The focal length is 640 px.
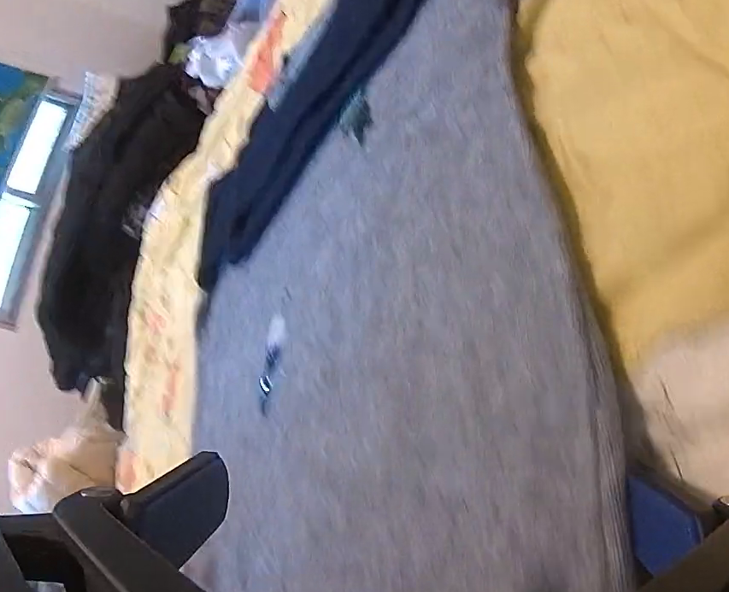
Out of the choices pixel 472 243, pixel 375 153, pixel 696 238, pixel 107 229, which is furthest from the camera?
pixel 107 229

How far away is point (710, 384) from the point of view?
0.12 metres

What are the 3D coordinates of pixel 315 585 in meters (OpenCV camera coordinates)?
(-0.023, 0.127, 0.259)

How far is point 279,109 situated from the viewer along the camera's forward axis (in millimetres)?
502

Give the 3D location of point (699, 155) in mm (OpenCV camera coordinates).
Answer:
(82, -35, 139)

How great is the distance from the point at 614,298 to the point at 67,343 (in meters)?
1.25

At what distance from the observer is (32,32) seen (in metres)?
2.61

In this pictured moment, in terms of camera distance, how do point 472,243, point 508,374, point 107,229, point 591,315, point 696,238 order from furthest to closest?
point 107,229, point 472,243, point 508,374, point 591,315, point 696,238

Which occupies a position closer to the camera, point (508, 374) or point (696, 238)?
point (696, 238)

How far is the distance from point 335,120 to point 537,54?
0.674ft

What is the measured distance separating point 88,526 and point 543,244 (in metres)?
0.15

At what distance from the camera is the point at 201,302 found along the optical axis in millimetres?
574

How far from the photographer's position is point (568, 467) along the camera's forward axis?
152mm

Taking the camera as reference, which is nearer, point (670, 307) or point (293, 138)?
point (670, 307)

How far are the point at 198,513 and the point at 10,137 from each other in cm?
287.2

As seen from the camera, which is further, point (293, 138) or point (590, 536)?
point (293, 138)

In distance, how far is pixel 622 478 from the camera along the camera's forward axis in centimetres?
13.0

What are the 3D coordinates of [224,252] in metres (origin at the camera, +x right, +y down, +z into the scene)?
(-0.123, -0.038, 0.547)

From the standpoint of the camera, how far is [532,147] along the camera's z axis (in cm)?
20.2

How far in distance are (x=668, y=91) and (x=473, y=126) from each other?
97mm

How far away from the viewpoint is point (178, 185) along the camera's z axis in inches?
37.96

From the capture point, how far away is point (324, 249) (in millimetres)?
355

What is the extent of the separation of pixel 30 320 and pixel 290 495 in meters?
2.34
